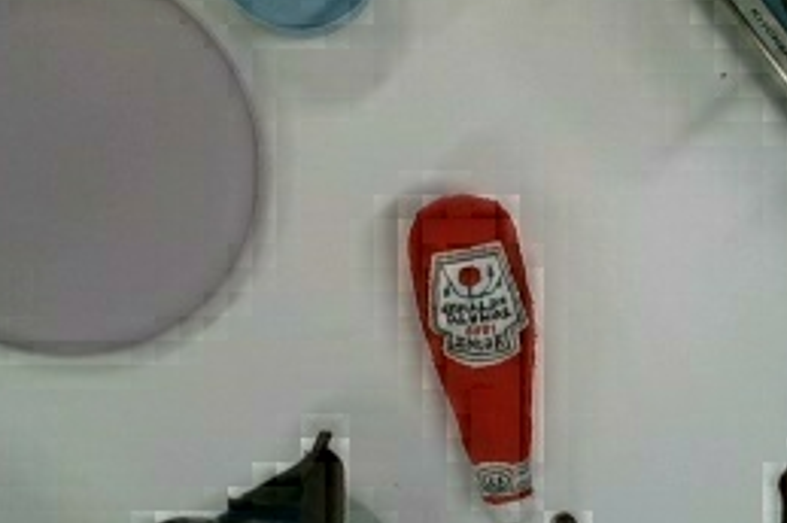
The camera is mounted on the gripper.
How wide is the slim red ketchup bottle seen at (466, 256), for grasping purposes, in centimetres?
Side to side, the width of the slim red ketchup bottle seen at (466, 256) is about 5.9 centimetres.

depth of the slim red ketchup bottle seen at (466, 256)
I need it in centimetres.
The slim red ketchup bottle seen at (466, 256) sits 55.4 centimetres from the camera.

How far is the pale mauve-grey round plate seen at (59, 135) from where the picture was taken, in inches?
In this image, the depth of the pale mauve-grey round plate seen at (59, 135) is roughly 21.2 inches.

